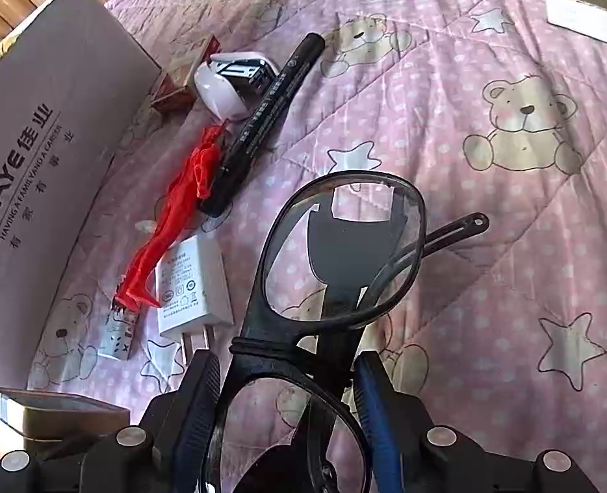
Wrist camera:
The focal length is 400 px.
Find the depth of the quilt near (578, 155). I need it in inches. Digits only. 5.6
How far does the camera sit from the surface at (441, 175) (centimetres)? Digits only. 16.7
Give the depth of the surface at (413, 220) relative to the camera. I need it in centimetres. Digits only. 13.2
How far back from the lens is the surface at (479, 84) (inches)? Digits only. 7.1
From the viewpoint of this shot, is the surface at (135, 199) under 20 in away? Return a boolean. True
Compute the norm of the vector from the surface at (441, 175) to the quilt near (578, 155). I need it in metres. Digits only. 0.066
